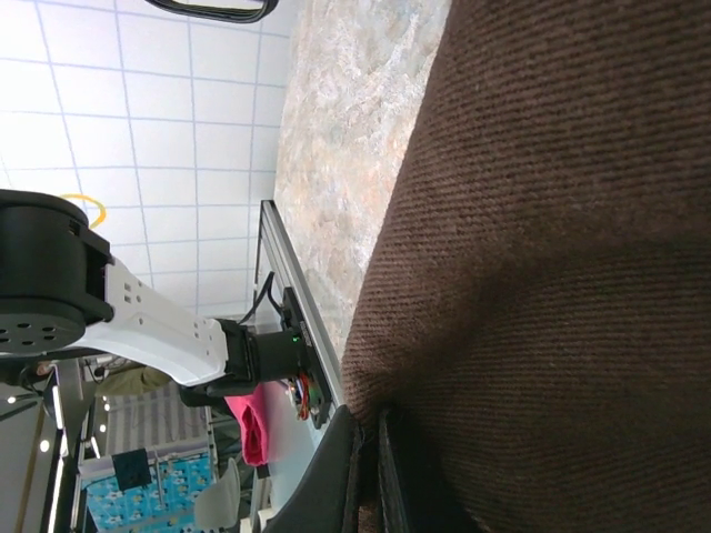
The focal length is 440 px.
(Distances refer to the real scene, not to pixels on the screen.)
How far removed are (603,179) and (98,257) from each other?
13.53 inches

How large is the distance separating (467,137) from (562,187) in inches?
0.63

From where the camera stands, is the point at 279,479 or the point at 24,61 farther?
the point at 279,479

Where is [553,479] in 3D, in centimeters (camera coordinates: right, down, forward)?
(3.4, 3.8, 7.7)

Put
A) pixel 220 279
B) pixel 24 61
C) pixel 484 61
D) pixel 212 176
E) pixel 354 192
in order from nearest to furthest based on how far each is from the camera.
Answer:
pixel 484 61
pixel 354 192
pixel 24 61
pixel 212 176
pixel 220 279

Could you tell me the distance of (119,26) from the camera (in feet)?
1.793

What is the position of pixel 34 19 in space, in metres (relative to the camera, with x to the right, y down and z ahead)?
(-0.388, -0.296, 0.516)

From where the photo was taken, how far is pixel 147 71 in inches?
23.18

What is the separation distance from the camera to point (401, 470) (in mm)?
64

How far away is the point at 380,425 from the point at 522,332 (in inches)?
1.24

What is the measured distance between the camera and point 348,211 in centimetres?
41.8

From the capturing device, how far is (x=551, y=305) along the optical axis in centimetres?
7.8

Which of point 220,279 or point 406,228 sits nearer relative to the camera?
point 406,228

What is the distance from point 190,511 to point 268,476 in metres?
3.172

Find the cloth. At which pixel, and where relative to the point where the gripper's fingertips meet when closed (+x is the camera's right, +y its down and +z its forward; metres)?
(556,278), offset (0.032, -0.033, -0.019)

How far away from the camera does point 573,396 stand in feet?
0.252

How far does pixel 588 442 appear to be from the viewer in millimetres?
77

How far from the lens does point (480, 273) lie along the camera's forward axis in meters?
0.075
